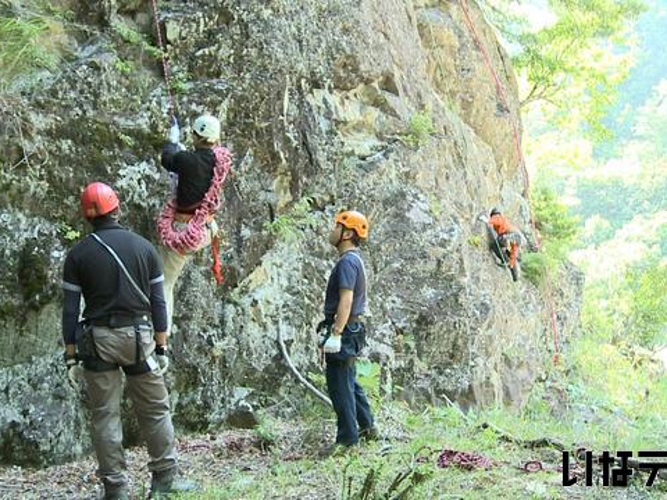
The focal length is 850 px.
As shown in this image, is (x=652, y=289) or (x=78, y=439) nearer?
(x=78, y=439)

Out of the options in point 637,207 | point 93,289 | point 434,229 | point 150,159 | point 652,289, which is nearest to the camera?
point 93,289

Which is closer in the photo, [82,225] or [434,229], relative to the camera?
[82,225]

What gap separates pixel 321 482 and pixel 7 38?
4.29m

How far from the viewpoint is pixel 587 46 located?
21.3 m

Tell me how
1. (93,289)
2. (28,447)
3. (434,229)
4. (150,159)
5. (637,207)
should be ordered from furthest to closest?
(637,207)
(434,229)
(150,159)
(28,447)
(93,289)

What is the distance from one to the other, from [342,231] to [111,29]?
122 inches

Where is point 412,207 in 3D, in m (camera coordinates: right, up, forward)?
(0.95, 0.51, 10.27)

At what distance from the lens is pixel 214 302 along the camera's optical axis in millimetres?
7830

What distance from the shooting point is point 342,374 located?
21.6 feet

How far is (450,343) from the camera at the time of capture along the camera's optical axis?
1003 cm

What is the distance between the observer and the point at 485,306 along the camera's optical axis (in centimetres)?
1131

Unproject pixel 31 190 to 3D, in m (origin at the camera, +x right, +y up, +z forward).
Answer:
(-2.41, 0.47, 6.81)

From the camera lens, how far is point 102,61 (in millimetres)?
7619

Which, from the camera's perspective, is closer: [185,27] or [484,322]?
[185,27]

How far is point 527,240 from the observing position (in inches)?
666

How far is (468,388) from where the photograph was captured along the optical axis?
10.2 meters

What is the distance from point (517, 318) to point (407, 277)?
4.39m

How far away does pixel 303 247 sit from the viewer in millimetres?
8831

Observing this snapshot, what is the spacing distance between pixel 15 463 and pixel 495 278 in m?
8.24

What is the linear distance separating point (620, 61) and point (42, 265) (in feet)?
70.7

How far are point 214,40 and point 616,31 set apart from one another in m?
15.2

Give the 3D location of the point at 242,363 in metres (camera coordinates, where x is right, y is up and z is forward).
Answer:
(-0.85, -1.06, 7.95)
